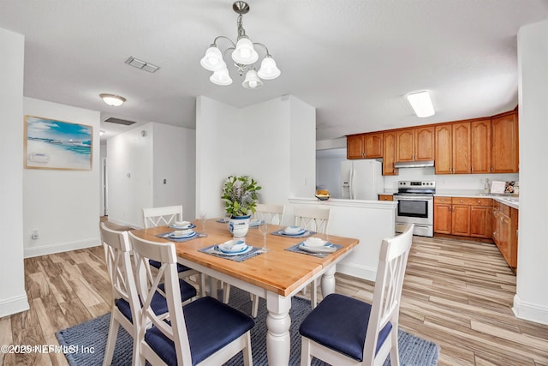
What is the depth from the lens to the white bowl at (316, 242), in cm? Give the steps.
Edges: (303, 241), (326, 242)
Real size parallel to the image plane ≈ 14.8 cm
Apparent size = √((326 − 303)² + (242 − 241)²) = 23 px
Focal length ≈ 240 px
Distance = focal length × real size ÷ apparent size = 240 × 14.8 ÷ 23 = 154.4 cm
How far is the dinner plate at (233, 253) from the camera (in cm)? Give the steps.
Edges: (215, 249), (253, 248)
Real size parallel to the image plane ≈ 22.2 cm
Apparent size = √((253 − 215)² + (249 − 248)²) = 38 px
Distance = focal length × real size ÷ apparent size = 240 × 22.2 ÷ 38 = 140.2 cm
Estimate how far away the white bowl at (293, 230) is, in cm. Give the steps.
Edges: (283, 230), (306, 230)
Real size parallel to the image plane ≈ 18.3 cm
Apparent size = 306 − 283 = 23 px
Distance = focal length × real size ÷ apparent size = 240 × 18.3 ÷ 23 = 191.0 cm
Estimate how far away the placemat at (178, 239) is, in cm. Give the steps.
Edges: (156, 236), (205, 236)
Real size parallel to the image plane ≈ 35.8 cm
Apparent size = 205 − 156 = 49 px
Distance = focal length × real size ÷ apparent size = 240 × 35.8 ÷ 49 = 175.3 cm
